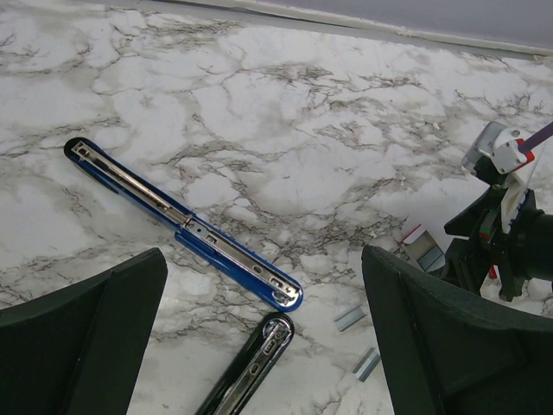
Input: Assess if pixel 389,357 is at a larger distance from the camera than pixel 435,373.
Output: yes
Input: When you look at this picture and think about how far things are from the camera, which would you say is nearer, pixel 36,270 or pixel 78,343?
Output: The nearer one is pixel 78,343.
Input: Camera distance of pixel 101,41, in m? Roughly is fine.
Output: The camera is 0.41m from pixel 101,41.
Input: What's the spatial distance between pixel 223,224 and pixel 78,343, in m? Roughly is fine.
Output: Close to 0.29m.
